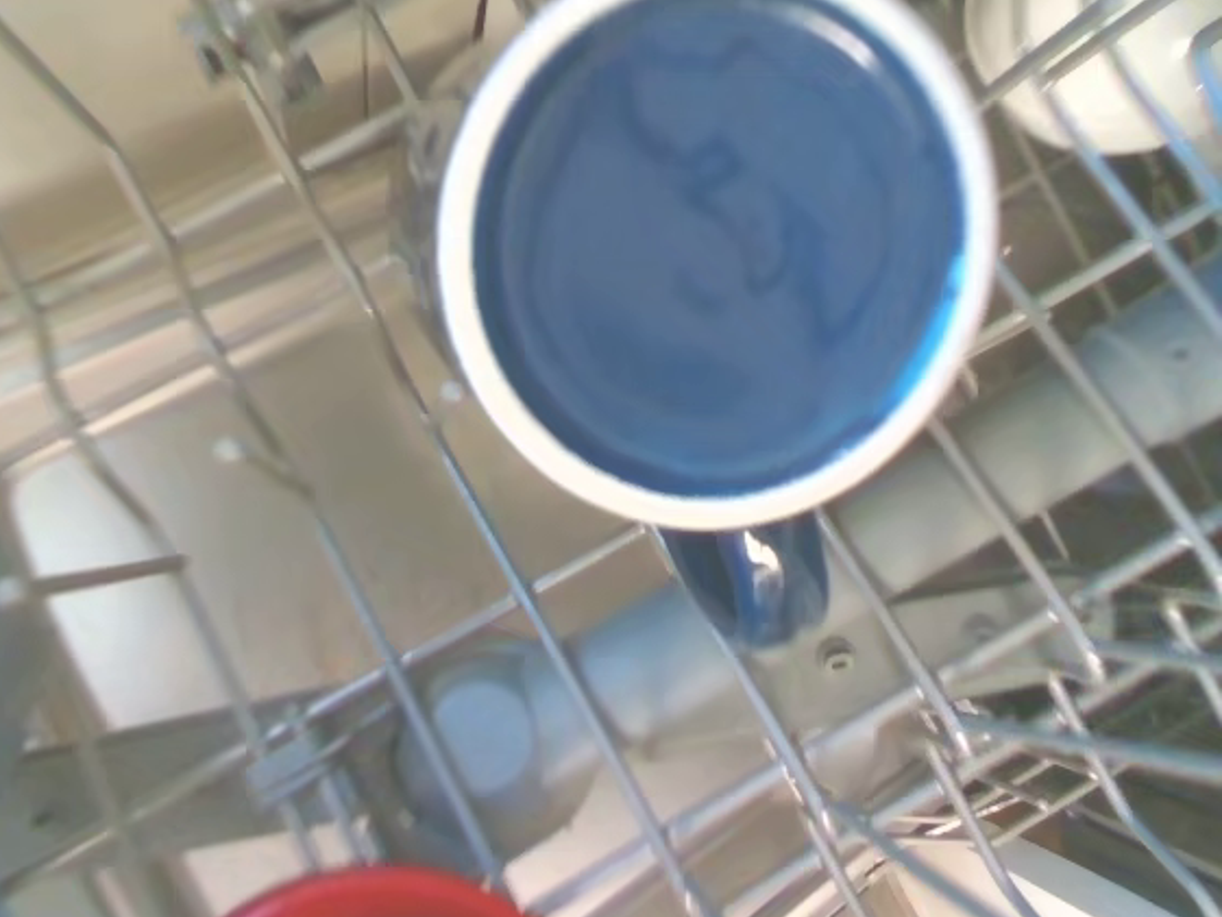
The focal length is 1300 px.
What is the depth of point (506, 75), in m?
0.18
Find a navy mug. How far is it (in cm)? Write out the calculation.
Position in the image: (713, 231)
Opposite edges: (436, 257), (994, 257)
Size in the image = 994 − 436 = 558 px
Physical size ≈ 8.4 cm
Depth = focal length × physical size ÷ size in the image = 1300 × 8.4 ÷ 558 = 19.6 cm
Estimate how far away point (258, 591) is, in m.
0.58
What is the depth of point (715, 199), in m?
0.20
